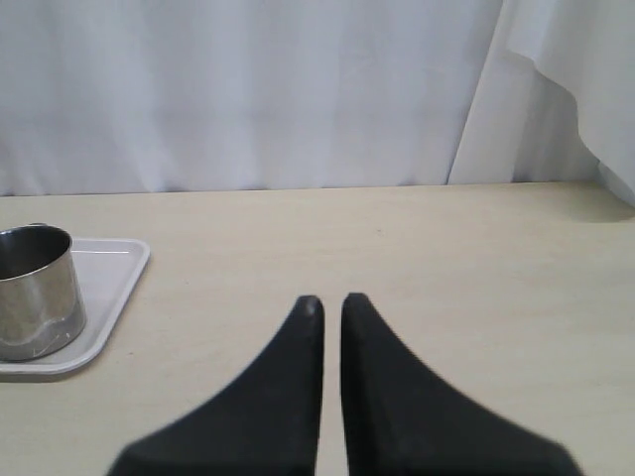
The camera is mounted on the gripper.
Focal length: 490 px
sensor-to-pixel 123,416 distance - 13.7 inches
point-to-point distance pixel 123,187–pixel 404,174 - 16.1 inches
pixel 404,174 depth value - 29.4 inches
nearer the camera, pixel 378,140 or pixel 587,336 - pixel 587,336
pixel 48,184 camera distance - 26.6 inches
